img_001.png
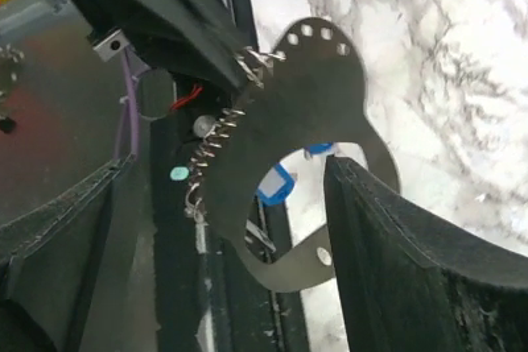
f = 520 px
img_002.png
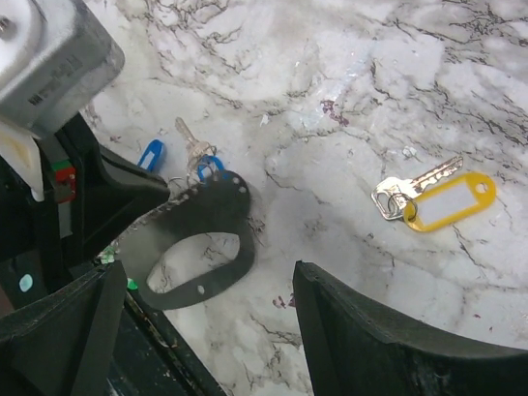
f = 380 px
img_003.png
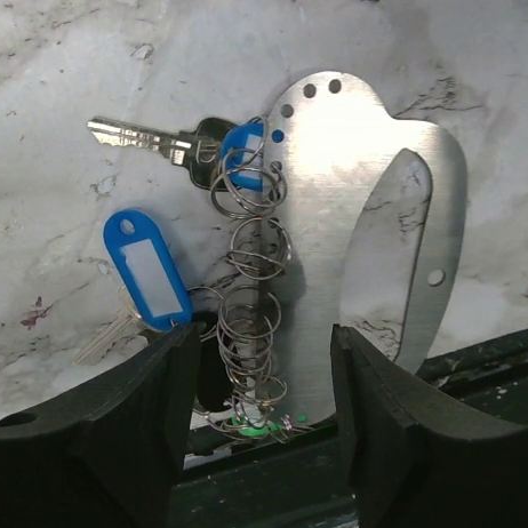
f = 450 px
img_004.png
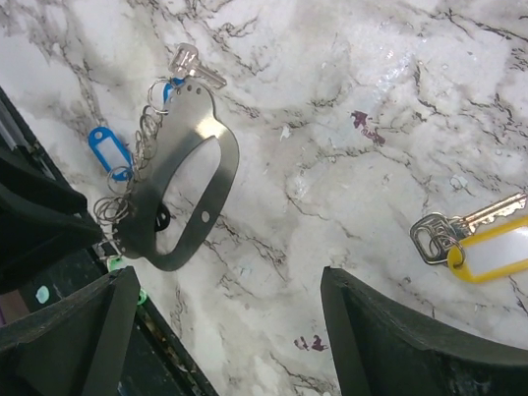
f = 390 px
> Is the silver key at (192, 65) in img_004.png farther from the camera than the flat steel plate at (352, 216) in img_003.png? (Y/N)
Y
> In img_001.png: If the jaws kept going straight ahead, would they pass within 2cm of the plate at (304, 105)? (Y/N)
N
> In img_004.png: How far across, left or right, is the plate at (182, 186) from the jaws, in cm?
3.8cm to the left
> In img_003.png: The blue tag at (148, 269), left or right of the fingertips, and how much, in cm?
4.3cm to the left
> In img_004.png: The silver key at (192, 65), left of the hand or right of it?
Left
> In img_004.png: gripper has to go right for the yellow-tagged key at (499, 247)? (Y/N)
Y
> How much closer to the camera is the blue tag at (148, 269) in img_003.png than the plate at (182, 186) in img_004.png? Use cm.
12.9cm
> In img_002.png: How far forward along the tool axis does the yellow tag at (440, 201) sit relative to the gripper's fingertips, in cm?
Approx. 6.8cm
